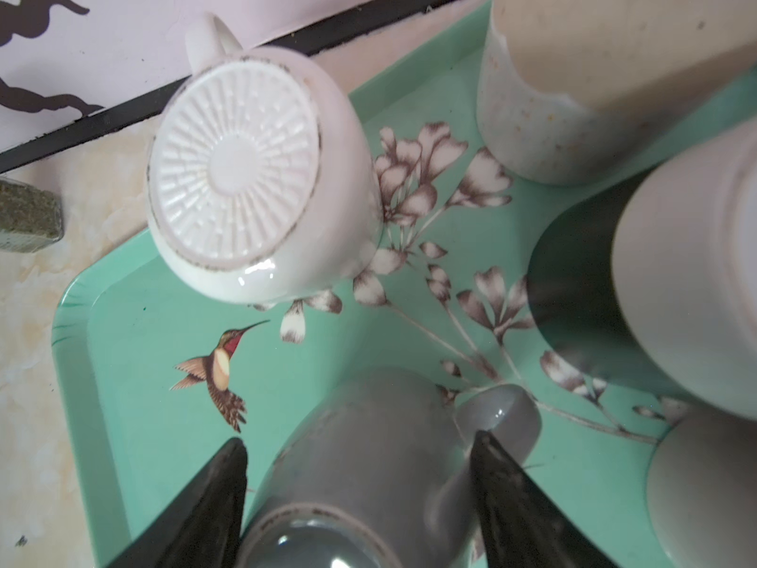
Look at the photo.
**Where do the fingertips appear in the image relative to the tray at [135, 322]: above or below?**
below

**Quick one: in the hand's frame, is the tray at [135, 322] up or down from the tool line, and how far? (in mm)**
down 49

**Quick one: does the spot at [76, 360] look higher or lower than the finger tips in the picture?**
higher

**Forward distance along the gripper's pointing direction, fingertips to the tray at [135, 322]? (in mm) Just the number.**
131

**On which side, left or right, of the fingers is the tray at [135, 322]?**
left

